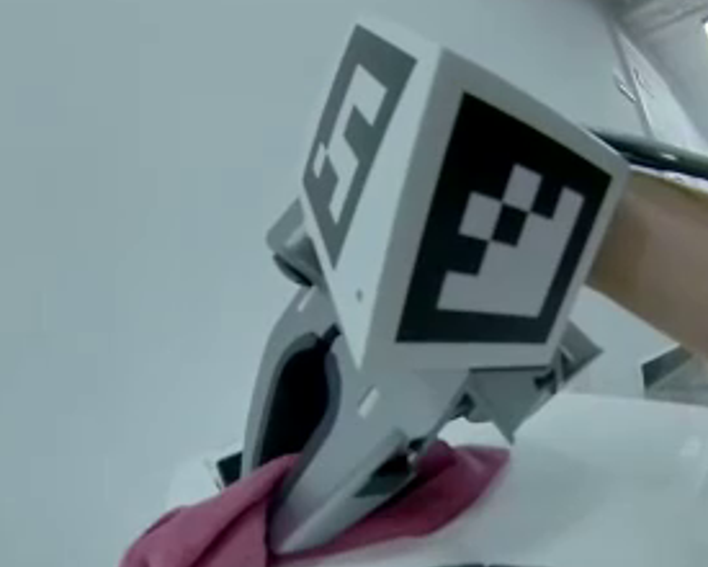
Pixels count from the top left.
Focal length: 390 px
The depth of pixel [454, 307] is 0.081 m.
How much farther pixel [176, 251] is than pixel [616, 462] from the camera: 0.368 m.
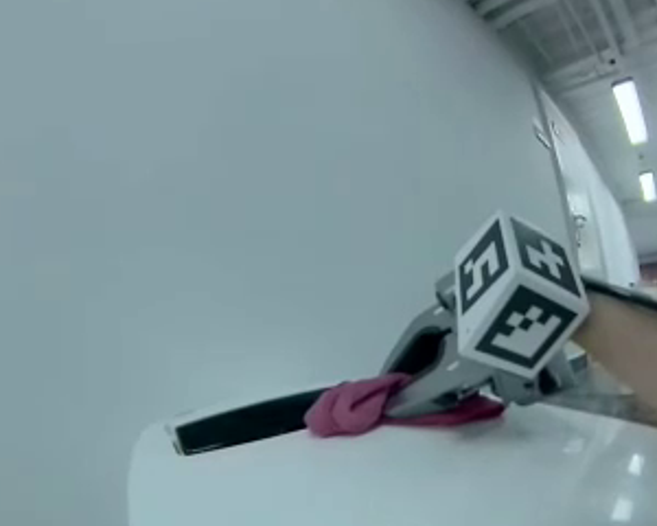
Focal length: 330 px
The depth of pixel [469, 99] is 1.382 m.
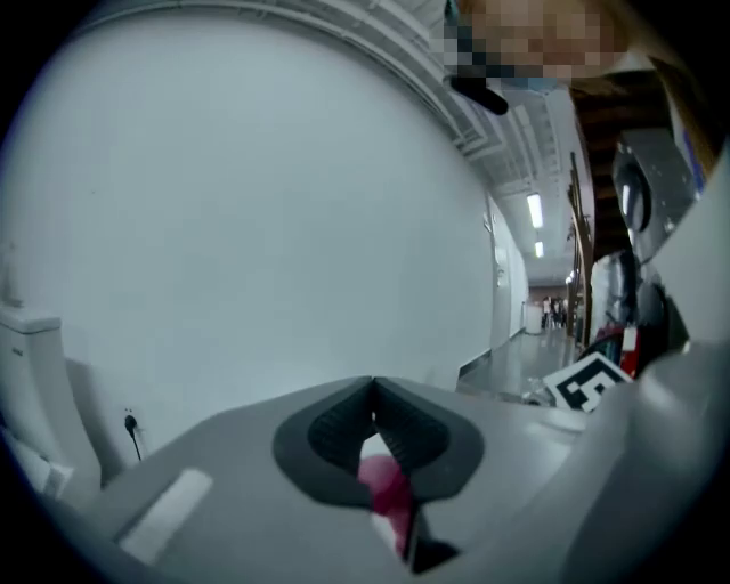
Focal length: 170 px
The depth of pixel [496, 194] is 2.248 m.
